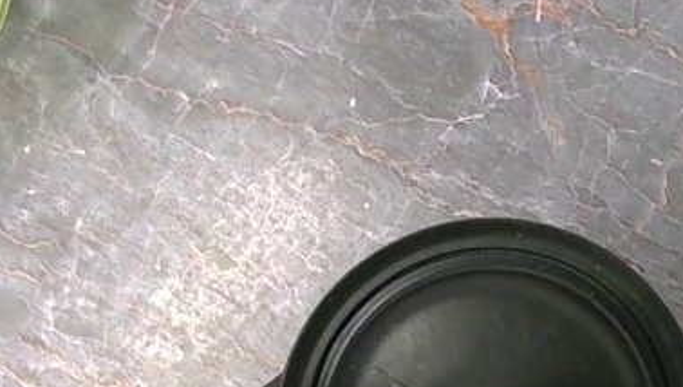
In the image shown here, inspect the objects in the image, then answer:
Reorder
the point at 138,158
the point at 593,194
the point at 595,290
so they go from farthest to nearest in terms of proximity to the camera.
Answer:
the point at 138,158 > the point at 593,194 > the point at 595,290

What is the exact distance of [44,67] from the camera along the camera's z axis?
0.245 m

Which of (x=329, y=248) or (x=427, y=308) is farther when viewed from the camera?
(x=329, y=248)

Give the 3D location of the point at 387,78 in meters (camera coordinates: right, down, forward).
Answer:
(0.014, -0.032, 0.227)

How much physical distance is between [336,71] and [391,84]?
0.016m

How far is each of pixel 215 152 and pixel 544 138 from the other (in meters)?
0.092

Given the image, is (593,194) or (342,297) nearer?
(342,297)

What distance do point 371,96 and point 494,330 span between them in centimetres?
13.3

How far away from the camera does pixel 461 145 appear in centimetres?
22.1

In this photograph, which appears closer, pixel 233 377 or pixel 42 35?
pixel 233 377

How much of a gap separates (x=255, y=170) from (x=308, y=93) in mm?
26

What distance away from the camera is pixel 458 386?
0.103 meters

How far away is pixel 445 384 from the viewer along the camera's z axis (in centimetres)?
10.3

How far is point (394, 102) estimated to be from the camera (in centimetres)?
22.6

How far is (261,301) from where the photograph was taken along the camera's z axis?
0.225m

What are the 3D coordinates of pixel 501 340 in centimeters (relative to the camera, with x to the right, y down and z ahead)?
(2.2, 2.0, 10.3)

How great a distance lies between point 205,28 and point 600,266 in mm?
161

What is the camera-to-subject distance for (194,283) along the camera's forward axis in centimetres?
22.9

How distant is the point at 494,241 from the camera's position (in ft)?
0.358

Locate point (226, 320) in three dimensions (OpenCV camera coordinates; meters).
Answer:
(-0.031, 0.036, 0.226)

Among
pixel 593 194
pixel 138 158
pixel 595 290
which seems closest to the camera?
pixel 595 290

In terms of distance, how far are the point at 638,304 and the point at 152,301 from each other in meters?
0.158

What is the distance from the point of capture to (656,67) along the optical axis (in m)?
0.214
